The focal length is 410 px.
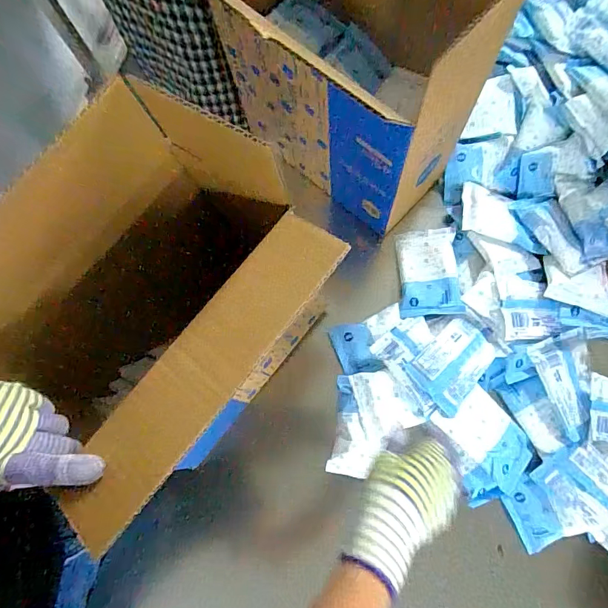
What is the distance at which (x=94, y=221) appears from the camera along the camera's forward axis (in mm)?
1086

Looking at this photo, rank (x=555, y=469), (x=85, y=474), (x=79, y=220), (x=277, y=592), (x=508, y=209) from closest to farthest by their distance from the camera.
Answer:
(x=85, y=474) < (x=555, y=469) < (x=508, y=209) < (x=277, y=592) < (x=79, y=220)

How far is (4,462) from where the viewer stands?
0.909 ft

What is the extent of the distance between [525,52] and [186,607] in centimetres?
105.9

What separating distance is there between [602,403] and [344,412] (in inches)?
13.23

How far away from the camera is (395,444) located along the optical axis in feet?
1.28

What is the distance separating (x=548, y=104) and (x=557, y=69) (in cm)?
5.8

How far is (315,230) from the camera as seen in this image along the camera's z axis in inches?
12.07

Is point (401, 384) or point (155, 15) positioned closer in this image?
point (401, 384)

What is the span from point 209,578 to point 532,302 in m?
0.72

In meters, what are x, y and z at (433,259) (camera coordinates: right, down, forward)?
(0.185, -0.060, 0.568)

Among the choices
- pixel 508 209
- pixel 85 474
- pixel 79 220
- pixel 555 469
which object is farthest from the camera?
pixel 79 220

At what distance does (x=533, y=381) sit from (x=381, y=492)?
0.31 meters

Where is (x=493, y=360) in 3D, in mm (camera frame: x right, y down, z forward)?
(259, 79, 535)

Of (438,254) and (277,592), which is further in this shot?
(277,592)

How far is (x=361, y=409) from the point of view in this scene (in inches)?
20.41

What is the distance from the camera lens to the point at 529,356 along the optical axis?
0.52 metres

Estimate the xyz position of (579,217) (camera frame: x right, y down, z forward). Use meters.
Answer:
(0.398, -0.123, 0.574)

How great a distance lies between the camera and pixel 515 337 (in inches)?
20.21

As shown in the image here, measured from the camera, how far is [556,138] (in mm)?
576

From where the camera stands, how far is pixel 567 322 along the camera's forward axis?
1.714ft

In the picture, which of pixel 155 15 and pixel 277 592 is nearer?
pixel 155 15

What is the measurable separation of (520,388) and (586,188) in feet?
1.05
